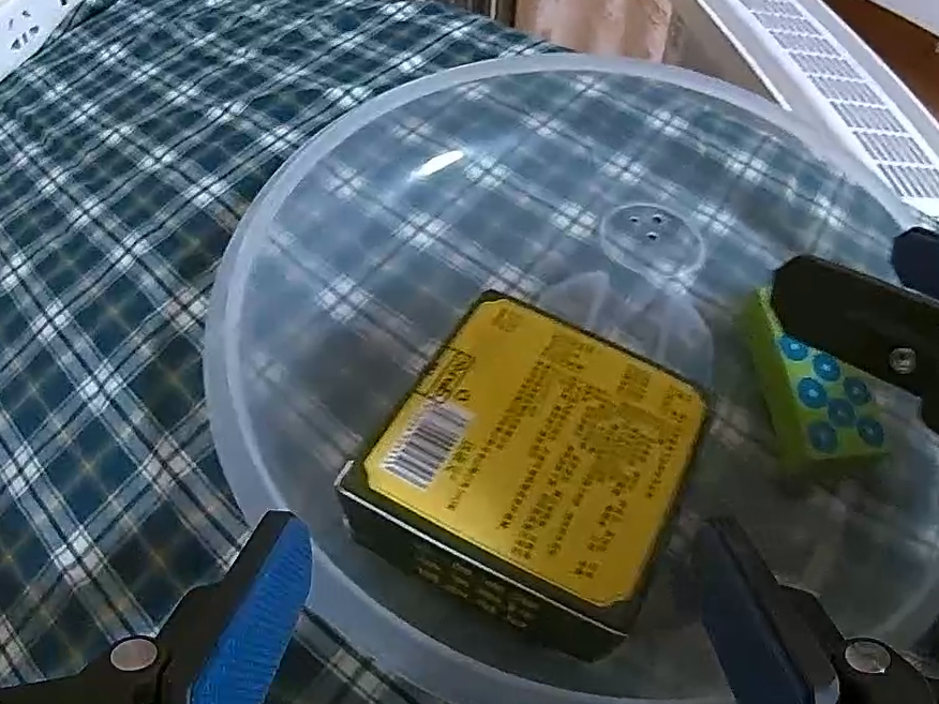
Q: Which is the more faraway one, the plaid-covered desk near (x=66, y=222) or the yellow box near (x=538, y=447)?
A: the plaid-covered desk
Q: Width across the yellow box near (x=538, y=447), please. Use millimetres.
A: around 62 millimetres
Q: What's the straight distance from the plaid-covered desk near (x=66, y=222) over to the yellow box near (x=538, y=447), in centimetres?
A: around 21 centimetres
